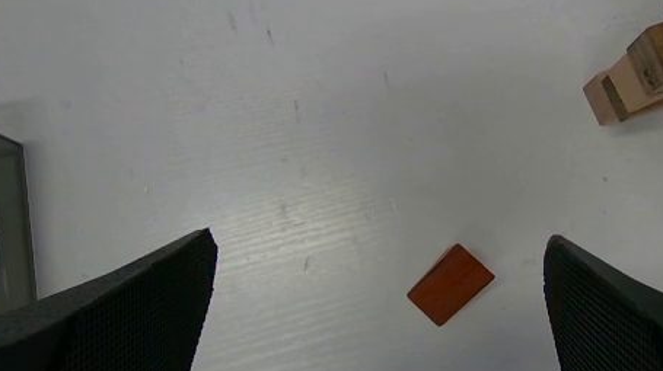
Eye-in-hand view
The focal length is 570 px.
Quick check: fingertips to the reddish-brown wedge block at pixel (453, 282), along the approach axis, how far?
About 8.7cm
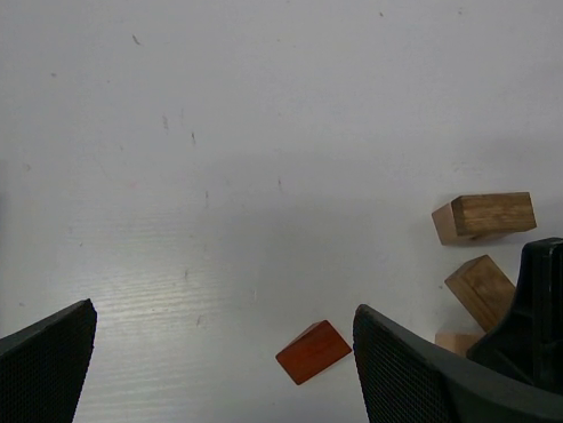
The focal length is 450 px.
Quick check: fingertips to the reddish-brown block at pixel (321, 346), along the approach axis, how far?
About 8.0cm
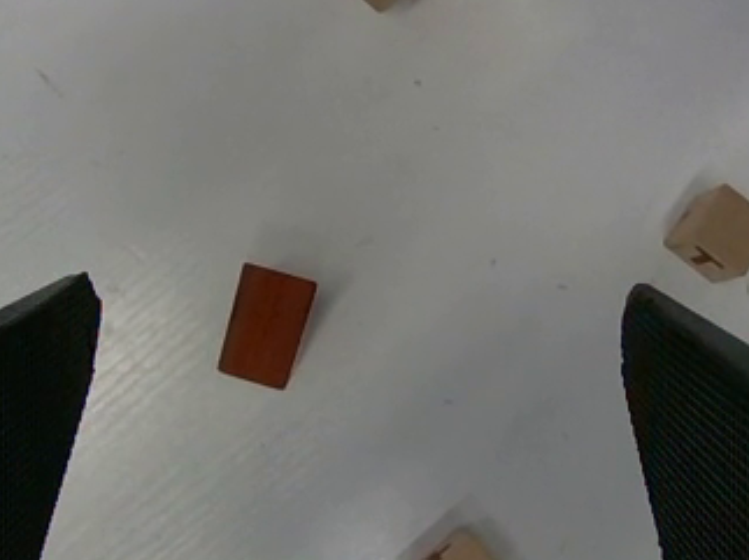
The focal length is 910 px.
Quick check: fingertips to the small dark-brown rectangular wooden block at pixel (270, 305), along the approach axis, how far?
About 11.1cm
